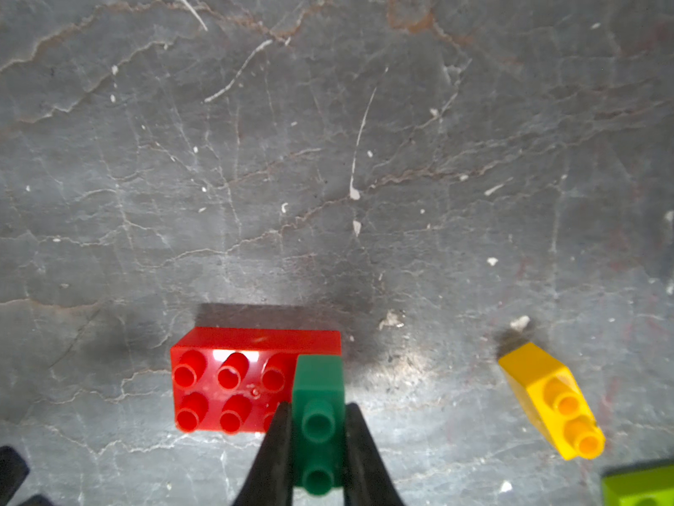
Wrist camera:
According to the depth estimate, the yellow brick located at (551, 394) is 4.0 inches from the camera.
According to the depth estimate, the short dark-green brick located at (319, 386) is 3.3 inches from the camera.
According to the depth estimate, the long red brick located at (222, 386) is 4.0 inches from the camera.
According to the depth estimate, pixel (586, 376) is 4.9 inches from the camera.
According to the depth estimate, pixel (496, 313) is 4.7 inches from the camera.
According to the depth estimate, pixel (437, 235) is 4.5 inches from the camera.
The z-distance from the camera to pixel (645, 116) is 4.3 inches.
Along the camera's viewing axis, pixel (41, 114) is 4.3 inches out.
